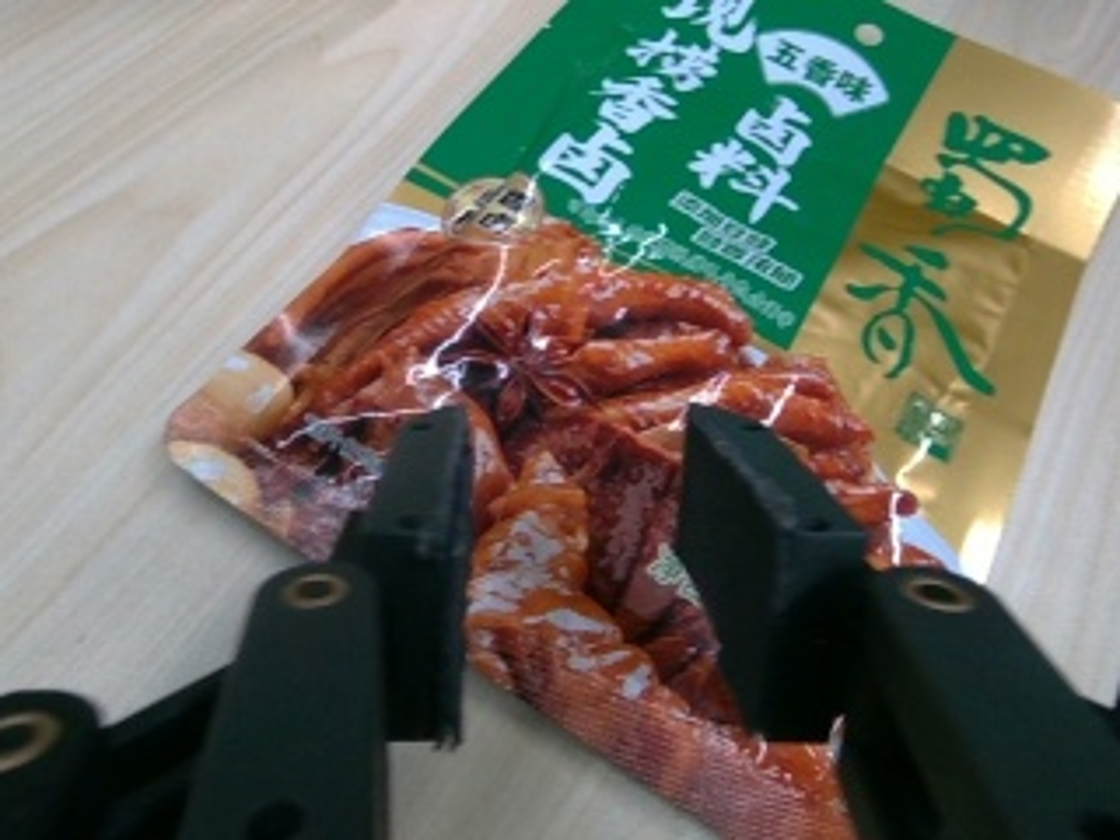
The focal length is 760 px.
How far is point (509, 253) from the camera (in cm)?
18.3
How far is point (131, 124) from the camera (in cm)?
20.6
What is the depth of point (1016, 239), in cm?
20.3
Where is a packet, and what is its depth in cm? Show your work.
Position in the image: (750, 211)
Opposite edges: (398, 193), (1005, 513)
Span in pixels = √((1005 - 398)² + (513 - 193)²) = 686 px
Physical span ≈ 16.2 cm
Distance from the camera = focal length · physical span / span in pixels = 760 · 16.2 / 686 = 17.9 cm
